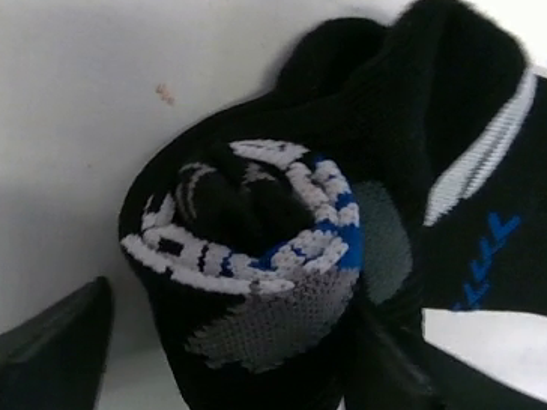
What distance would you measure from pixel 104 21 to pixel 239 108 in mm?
39

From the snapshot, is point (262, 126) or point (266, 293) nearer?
point (266, 293)

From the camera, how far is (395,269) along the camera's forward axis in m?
0.156

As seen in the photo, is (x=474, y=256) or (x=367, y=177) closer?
(x=367, y=177)

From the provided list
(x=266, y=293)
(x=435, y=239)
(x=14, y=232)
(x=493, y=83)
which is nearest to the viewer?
(x=266, y=293)

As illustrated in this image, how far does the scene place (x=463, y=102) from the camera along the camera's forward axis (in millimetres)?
158

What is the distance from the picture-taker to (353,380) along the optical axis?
5.06 inches

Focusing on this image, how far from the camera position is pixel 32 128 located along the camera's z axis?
0.418ft

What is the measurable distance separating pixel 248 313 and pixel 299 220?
0.071 ft

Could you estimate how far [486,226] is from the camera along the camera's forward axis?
0.662ft

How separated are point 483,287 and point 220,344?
0.126 metres

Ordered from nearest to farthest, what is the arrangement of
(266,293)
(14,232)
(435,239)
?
(266,293) < (14,232) < (435,239)

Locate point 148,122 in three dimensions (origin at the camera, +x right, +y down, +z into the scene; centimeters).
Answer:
(-3.0, -2.0, 14.1)

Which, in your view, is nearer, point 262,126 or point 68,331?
point 68,331

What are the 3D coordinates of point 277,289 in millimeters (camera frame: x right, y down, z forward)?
(1, 16, 112)

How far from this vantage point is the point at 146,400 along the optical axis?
6.60 inches

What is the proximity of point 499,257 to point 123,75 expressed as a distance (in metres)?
0.145

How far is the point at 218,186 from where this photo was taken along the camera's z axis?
0.410ft

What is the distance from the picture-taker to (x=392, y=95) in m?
0.139

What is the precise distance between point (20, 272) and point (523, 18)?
17.0 centimetres

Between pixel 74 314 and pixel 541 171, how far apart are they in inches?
6.26

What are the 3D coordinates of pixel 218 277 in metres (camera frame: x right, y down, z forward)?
(-0.011, 0.014, 0.114)

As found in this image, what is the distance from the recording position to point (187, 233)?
0.400ft
